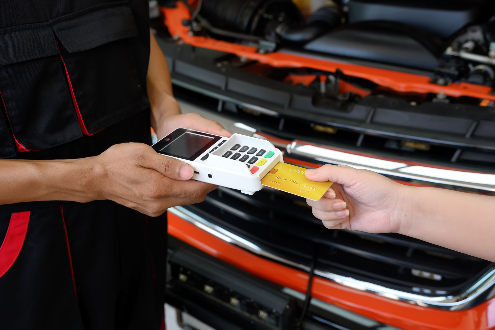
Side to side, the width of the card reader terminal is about 6.7 cm.
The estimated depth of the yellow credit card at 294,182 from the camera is 62.6 cm.
